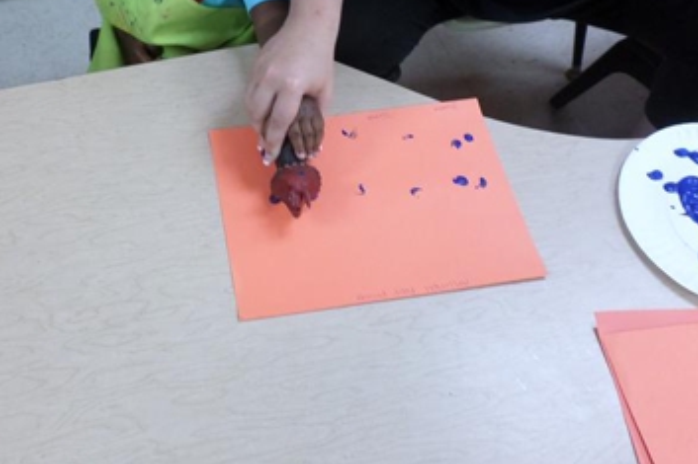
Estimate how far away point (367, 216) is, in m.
0.70
